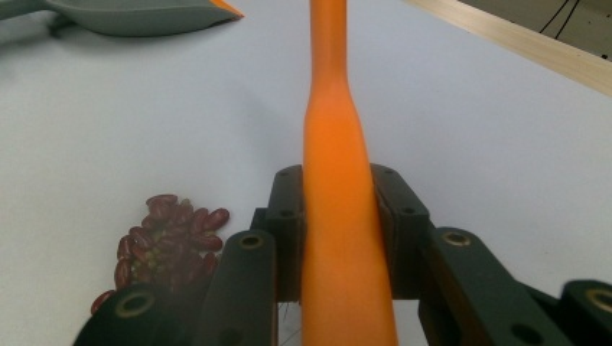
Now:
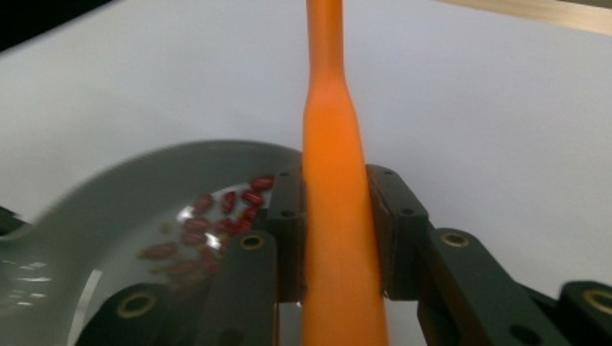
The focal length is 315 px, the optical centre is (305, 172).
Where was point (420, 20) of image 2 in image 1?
[408, 32]
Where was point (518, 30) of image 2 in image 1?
[501, 64]
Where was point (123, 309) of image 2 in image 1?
on the gripper
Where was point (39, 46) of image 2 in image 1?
out of view
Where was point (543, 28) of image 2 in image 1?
[529, 68]
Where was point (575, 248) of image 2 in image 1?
hidden
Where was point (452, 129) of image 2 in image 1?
[370, 134]
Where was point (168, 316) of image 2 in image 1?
on the gripper
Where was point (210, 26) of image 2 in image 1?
out of view
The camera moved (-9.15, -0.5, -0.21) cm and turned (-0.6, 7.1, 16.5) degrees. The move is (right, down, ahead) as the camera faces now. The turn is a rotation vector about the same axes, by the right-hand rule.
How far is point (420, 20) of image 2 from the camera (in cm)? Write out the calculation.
Match in image 1: (408, 32)
Lens distortion: small
Corrected for the turn = (408, 32) rotated by (0.6, -7.1, -16.5) degrees = (324, 14)
Shift in x = 324 - 420 = -96 px
Pixels from centre = 324 - 305 = 19 px
Depth = (focal length * move right - pixels from centre * move ahead) / shift = (315 * (-9.15) - 19 * (-0.21)) / (-96) = (-2882.25 - (-3.99)) / (-96) = -2878.26 / (-96) = 30.0 cm
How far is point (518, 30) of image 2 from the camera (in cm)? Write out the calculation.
Match in image 1: (501, 64)
Lens distortion: small
Corrected for the turn = (501, 64) rotated by (0.6, -7.1, -16.5) degrees = (416, 24)
Shift in x = 416 - 518 = -102 px
Pixels from centre = 416 - 305 = 111 px
Depth = (focal length * move right - pixels from centre * move ahead) / shift = (315 * (-9.15) - 111 * (-0.21)) / (-102) = (-2882.25 - (-23.31)) / (-102) = -2858.94 / (-102) = 28.0 cm
